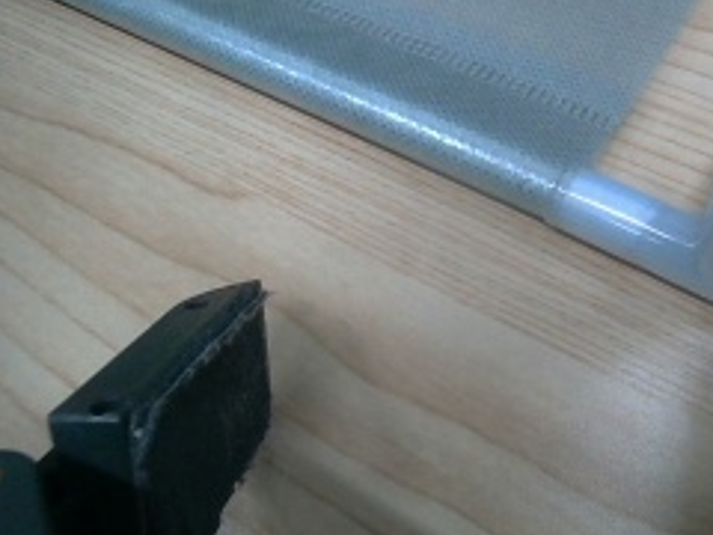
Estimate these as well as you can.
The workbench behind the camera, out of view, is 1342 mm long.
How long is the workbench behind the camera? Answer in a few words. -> 1342 mm
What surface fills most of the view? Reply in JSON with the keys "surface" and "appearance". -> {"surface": "wood or wood-look surface", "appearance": "light brown with visible grain"}
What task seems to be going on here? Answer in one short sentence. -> The gripper seems to be approaching a mesh item with a tubular edge, perhaps to grasp or move it.
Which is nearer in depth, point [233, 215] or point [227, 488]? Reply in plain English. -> That would be point [227, 488].
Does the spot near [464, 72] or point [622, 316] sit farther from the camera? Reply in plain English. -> That would be the spot near [464, 72].
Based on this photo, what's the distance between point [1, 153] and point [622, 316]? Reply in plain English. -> Looks like 0.140 meters.
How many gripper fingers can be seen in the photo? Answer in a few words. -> Just one
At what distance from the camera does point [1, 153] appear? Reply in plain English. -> It's roughly 0.159 meters from the lens.
